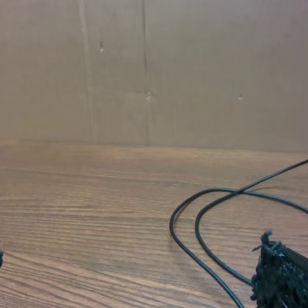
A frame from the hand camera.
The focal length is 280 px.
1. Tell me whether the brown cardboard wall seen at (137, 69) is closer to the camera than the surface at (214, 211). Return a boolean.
False
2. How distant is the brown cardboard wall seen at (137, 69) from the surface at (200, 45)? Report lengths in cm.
13.7 cm
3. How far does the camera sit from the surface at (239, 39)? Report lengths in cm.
54.0 cm
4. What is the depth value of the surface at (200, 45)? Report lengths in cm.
55.8 cm
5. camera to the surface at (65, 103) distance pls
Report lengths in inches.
26.5 in
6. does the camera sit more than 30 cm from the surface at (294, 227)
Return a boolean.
True
